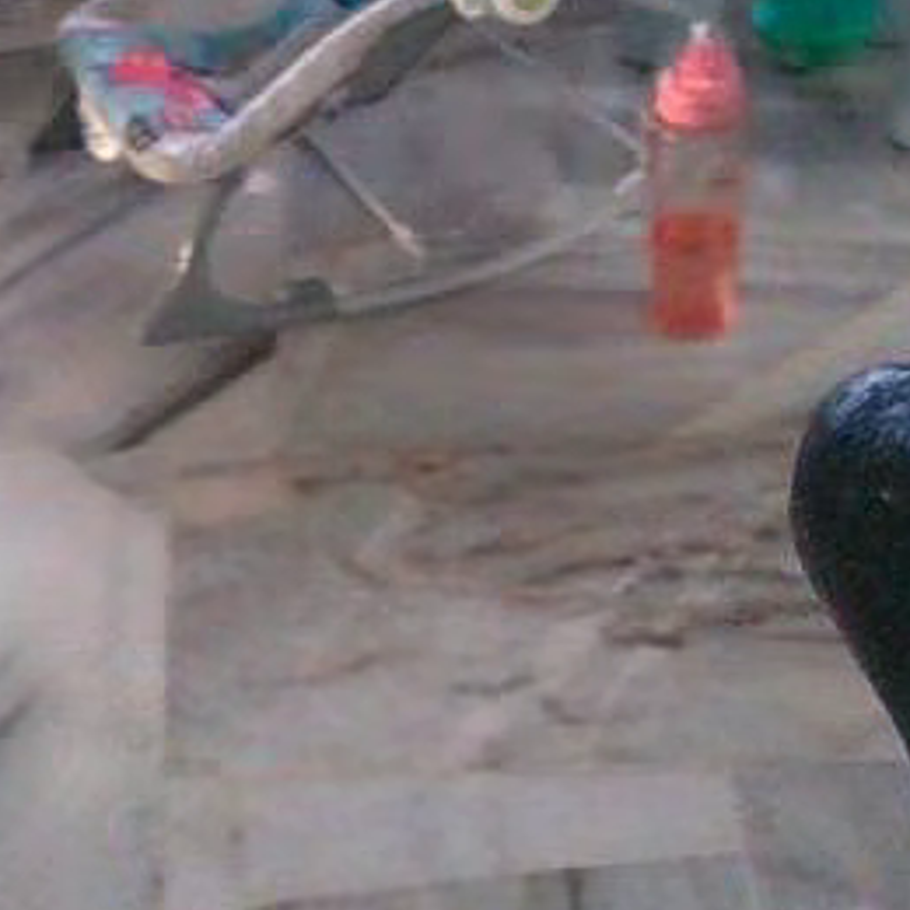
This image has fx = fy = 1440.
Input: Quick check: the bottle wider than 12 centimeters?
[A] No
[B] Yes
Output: A
